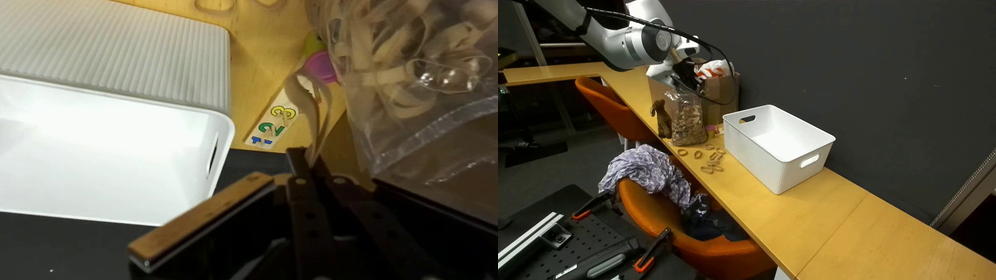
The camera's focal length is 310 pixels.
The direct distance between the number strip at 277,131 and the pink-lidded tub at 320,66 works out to 19.1 cm.
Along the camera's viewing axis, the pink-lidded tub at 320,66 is 35.6 cm out.
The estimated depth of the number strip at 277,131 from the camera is 53.1 cm.
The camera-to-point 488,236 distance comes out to 9.4 cm.
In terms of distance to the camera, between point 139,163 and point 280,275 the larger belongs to point 139,163.
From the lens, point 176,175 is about 54.3 cm away.
